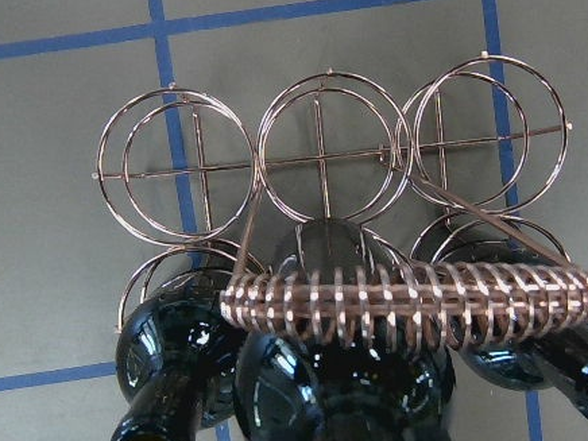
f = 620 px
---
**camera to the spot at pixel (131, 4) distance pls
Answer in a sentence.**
Its depth is about 0.446 m.

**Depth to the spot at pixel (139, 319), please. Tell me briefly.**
About 0.297 m.

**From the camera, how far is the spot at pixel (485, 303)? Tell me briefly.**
About 0.140 m.

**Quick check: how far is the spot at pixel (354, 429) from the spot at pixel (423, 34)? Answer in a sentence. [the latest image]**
The distance is about 0.360 m.

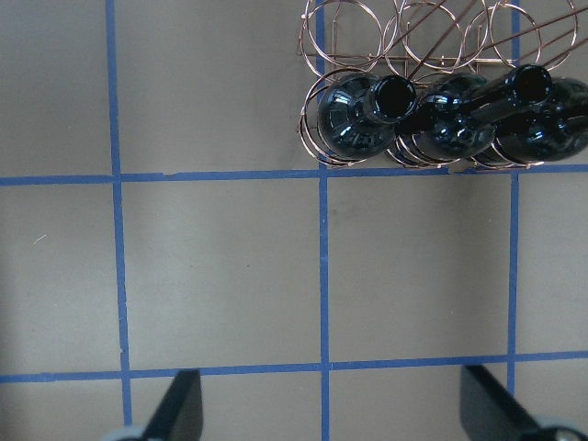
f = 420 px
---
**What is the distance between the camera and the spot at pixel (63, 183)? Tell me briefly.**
About 0.497 m from the camera.

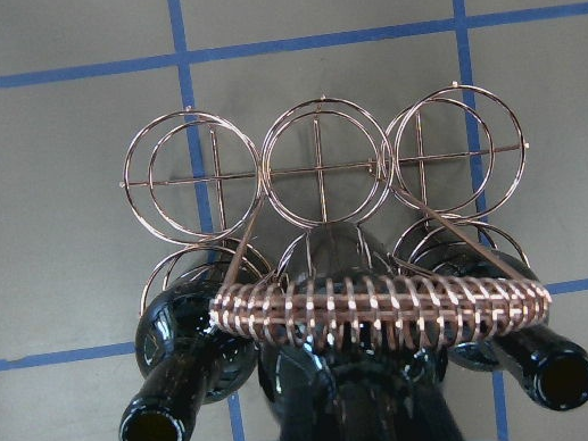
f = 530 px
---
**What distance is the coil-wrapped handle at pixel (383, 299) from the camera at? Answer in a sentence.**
The depth is 0.138 m.

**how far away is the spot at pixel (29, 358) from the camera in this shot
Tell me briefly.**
About 0.472 m from the camera.

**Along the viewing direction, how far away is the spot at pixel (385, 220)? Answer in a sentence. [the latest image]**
It's about 0.450 m away.

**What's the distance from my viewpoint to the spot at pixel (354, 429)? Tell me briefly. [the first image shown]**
Somewhere near 0.148 m.

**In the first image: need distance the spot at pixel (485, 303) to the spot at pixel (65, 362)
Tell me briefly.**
Close to 0.401 m.

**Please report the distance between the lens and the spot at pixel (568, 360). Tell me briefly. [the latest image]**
0.203 m from the camera.

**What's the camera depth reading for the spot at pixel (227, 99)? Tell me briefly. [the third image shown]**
Close to 0.446 m.

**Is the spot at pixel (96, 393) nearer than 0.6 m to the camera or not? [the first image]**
yes

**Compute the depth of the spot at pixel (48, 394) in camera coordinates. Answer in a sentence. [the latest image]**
The spot at pixel (48, 394) sits about 0.475 m away.

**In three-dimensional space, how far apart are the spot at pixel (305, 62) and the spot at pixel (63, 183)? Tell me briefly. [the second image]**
About 0.317 m apart.

